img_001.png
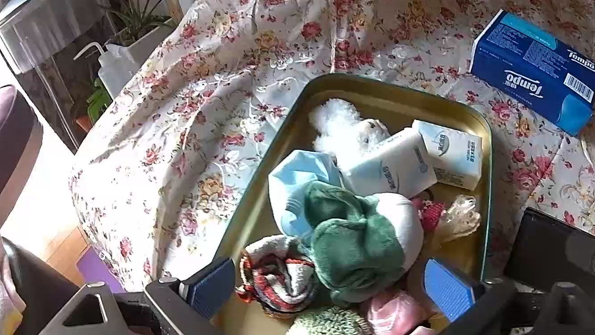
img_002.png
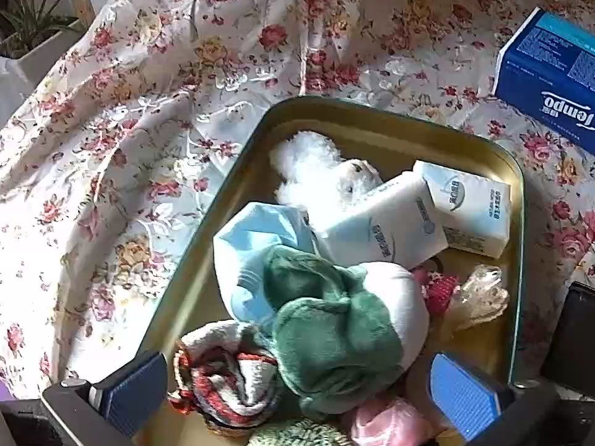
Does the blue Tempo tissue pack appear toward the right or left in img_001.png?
right
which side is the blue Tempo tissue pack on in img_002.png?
right
